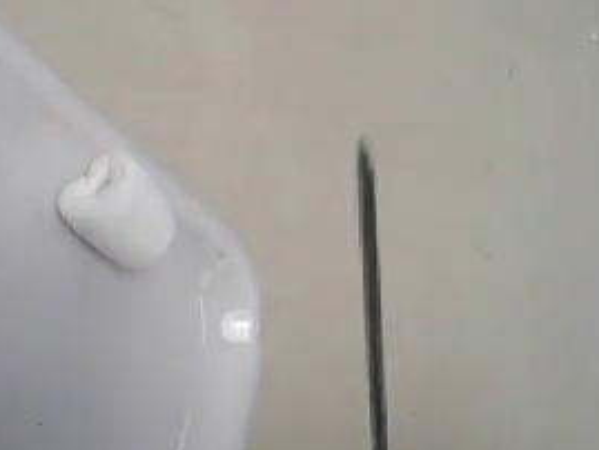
Which object has the greater depth, the surface at (359,145) or the surface at (568,301)?
Answer:
surface at (568,301)
Give the depth of the surface at (326,350) relative to the camera. (Unit: metres)
Answer:
0.369
Which has the larger depth value, the surface at (473,272) or the surface at (355,119)?
Answer:
surface at (473,272)
Tell me the distance from the viewpoint to the surface at (165,255). (Unit: metres)
Answer:
0.287
